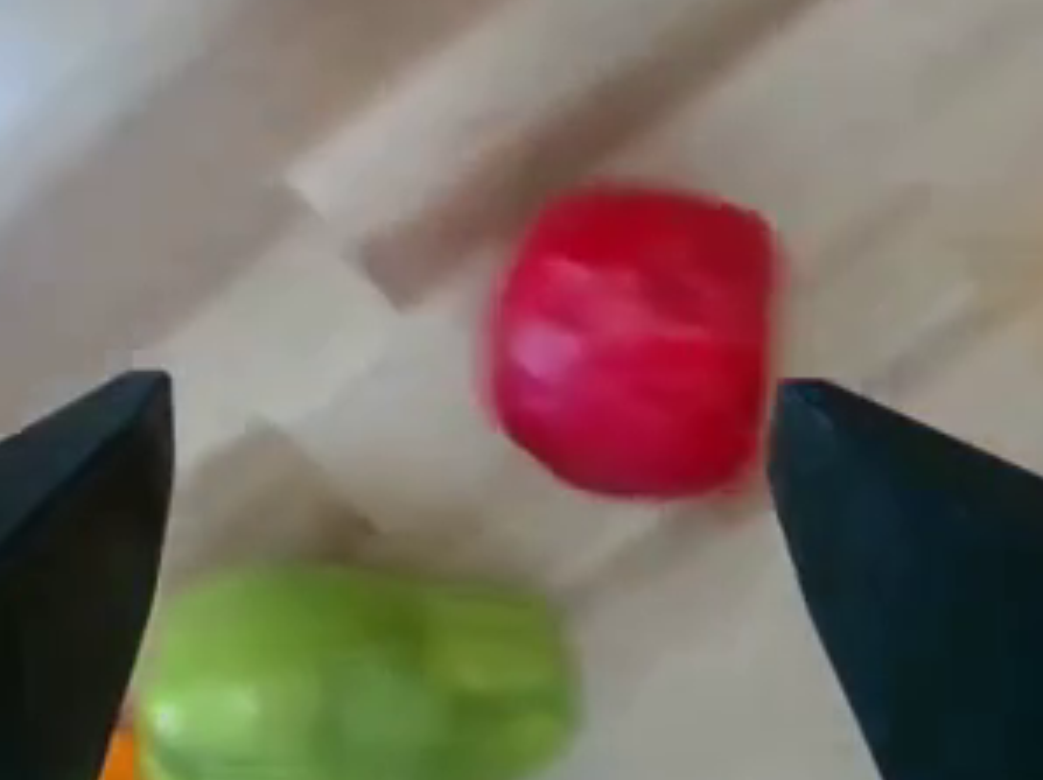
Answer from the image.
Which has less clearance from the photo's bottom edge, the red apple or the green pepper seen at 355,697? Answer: The green pepper.
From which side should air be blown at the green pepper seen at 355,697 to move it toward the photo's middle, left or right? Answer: Left.
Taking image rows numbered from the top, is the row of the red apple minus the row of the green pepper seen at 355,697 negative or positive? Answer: Negative.
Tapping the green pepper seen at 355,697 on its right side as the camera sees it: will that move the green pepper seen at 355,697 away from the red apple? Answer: Yes.
